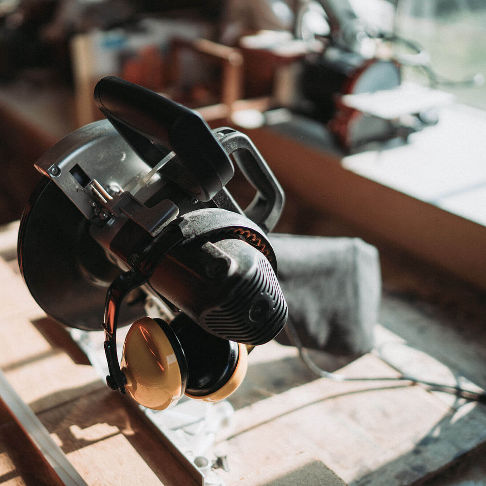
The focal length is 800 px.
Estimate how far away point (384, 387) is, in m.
1.058
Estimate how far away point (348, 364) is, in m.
1.113
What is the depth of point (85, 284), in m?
0.925
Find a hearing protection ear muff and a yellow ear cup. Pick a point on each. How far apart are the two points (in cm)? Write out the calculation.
Hearing protection ear muff: at (179, 363), depth ≈ 76.6 cm
Yellow ear cup: at (153, 364), depth ≈ 76.6 cm
Offset across the image ≈ 2.5 cm
Depth offset = 76.6 - 76.6 = 0.0 cm
Distance = √(offset across the image² + depth offset²) = √(2.5² + 0.0²) = 2.5 cm
